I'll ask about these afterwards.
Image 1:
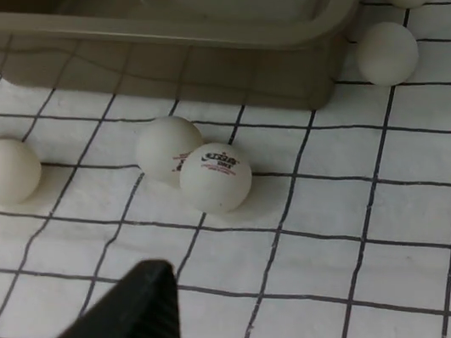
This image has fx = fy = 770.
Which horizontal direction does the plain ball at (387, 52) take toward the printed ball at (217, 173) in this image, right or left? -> left
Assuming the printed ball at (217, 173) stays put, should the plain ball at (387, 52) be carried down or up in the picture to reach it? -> down
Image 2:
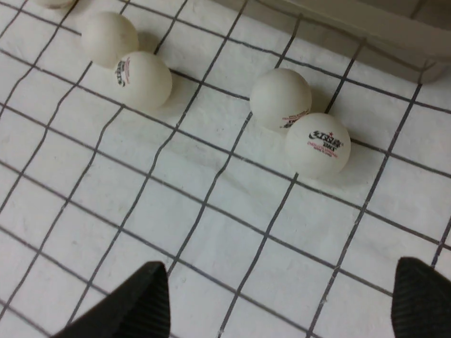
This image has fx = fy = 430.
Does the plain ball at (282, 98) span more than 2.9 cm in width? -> yes
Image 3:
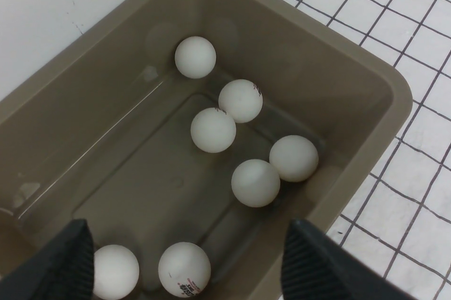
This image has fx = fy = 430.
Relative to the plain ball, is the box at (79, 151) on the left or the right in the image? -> left
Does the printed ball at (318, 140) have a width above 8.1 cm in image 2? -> no
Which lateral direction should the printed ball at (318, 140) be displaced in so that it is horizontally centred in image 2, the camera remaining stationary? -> left
